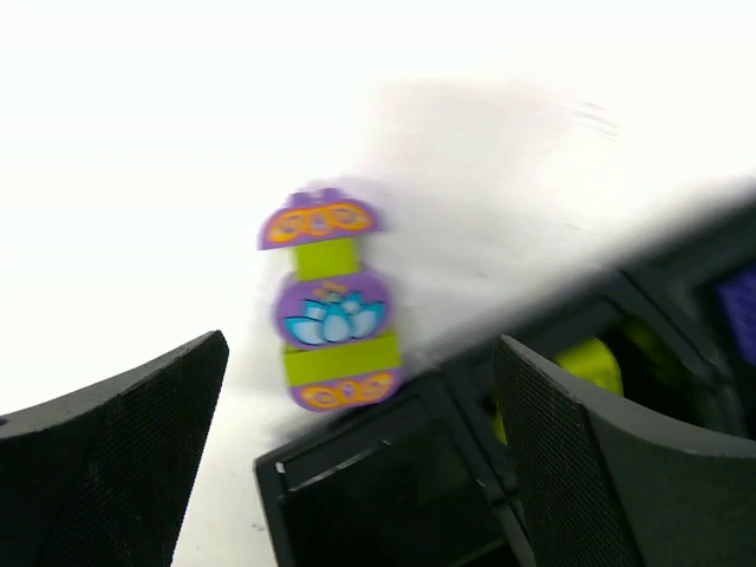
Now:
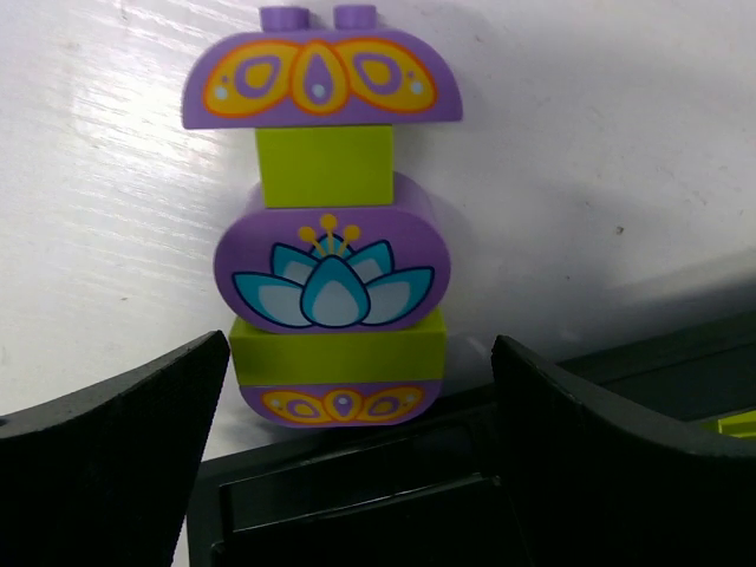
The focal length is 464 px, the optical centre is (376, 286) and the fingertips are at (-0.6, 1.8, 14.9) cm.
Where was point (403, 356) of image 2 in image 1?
[376, 354]
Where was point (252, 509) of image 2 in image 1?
[299, 473]
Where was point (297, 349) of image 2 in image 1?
[319, 358]
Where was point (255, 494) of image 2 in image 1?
[300, 463]
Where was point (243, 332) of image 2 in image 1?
[291, 352]
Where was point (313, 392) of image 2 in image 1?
[330, 385]
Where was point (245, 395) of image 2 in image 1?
[291, 393]
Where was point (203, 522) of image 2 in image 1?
[270, 487]
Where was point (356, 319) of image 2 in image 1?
[349, 335]
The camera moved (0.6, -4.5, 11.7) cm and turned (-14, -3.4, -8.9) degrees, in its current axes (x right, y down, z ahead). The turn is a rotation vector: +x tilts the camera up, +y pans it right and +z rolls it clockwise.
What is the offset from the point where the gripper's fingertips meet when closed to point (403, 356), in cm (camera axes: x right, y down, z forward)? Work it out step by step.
Match in image 1: (376, 354)
Lens distortion: small
With the camera's turn undone = (376, 354) rotated by (14, 3.4, 8.9) degrees = (402, 242)
Shift in y = 242 − 356 = -114 px
Pixels from centre = 242 − 286 = -44 px
Depth = (focal length × move down − pixels from centre × move ahead) ÷ shift = (464 × (-4.5) − (-44) × 11.7) ÷ (-114) = (-2088 − (-514.8)) ÷ (-114) = -1573.2 ÷ (-114) = 13.8 cm
Right of the camera = (x − centre x) × depth ÷ focal length = (403 − 376) × 13.8 ÷ 464 = 0.8 cm
Down from the camera = (y − centre y) × depth ÷ focal length = (356 − 286) × 13.8 ÷ 464 = 2.1 cm
Offset = (right, down, depth) − fingertips = (0.8, 2.1, 13.8) − (-0.6, 1.8, 14.9) = (1.4, 0.3, -1.1) cm
Between the fingers? yes
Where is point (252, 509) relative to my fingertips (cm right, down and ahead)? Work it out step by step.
Match in image 1: (299, 473)
Lens distortion: small
With the camera's turn undone = (299, 473) rotated by (14, 3.4, 8.9) degrees = (313, 339)
Shift in y = 339 − 509 = -170 px
Pixels from centre = 339 − 286 = 53 px
Depth = (focal length × move down − pixels from centre × move ahead) ÷ shift = (464 × (-4.5) − 53 × 11.7) ÷ (-170) = (-2088 − 620.1) ÷ (-170) = -2708.1 ÷ (-170) = 15.9 cm
Right of the camera = (x − centre x) × depth ÷ focal length = (252 − 376) × 15.9 ÷ 464 = -4.2 cm
Down from the camera = (y − centre y) × depth ÷ focal length = (509 − 286) × 15.9 ÷ 464 = 7.6 cm
Offset = (right, down, depth) − fingertips = (-4.2, 7.6, 15.9) − (-0.6, 1.8, 14.9) = (-3.6, 5.8, 1.0) cm
Between the fingers? no
